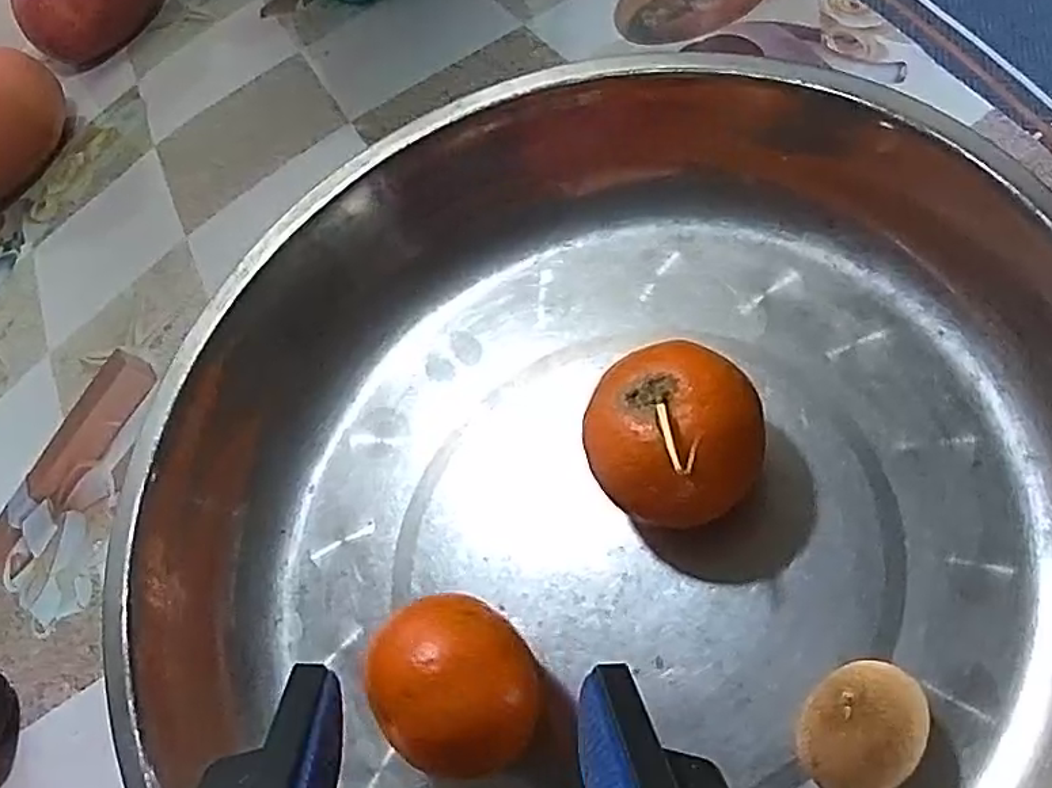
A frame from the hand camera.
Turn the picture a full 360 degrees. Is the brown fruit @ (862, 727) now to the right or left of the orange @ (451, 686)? Right
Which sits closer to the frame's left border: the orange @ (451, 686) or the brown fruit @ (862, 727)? The orange
